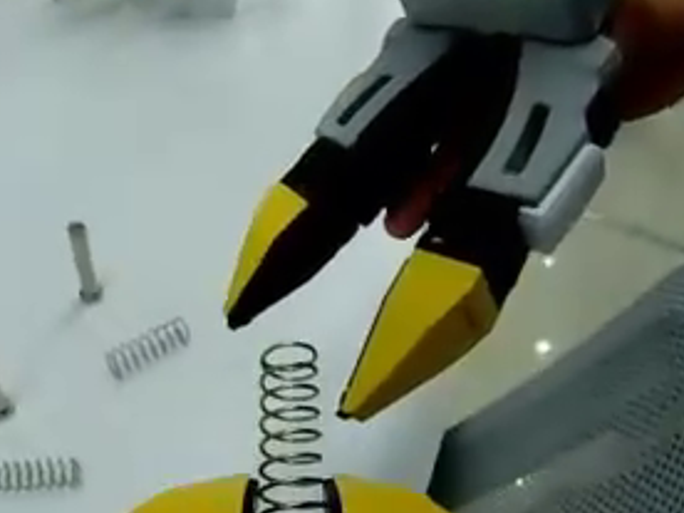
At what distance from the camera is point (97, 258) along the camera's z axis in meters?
0.345

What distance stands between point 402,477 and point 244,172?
11.64 inches

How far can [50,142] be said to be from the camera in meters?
0.453

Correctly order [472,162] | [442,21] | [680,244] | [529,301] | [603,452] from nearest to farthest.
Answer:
1. [472,162]
2. [442,21]
3. [603,452]
4. [529,301]
5. [680,244]

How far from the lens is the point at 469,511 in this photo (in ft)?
0.844

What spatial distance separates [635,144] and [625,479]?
3017 mm

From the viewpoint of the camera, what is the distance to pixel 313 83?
0.619 m

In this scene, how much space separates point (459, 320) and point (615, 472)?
12.3cm

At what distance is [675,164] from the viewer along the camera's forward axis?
2.559 metres

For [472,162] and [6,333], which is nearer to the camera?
[472,162]

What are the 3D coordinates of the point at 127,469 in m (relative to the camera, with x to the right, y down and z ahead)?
(-0.107, 0.110, 0.236)

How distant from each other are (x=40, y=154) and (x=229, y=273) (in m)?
0.248

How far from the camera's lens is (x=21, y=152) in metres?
0.434

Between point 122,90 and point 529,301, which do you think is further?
point 529,301

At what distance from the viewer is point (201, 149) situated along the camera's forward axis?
18.50 inches

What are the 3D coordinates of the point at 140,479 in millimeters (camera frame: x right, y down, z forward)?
(-99, 113, 233)

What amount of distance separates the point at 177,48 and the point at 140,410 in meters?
0.574

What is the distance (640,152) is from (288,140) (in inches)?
108.93

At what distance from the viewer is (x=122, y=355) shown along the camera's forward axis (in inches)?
11.00

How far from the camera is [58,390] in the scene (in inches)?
10.28

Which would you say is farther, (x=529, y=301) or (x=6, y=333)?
(x=529, y=301)

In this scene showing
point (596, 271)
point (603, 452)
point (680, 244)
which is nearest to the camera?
point (603, 452)

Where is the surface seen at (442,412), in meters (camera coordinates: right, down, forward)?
(0.059, 0.091, 0.294)
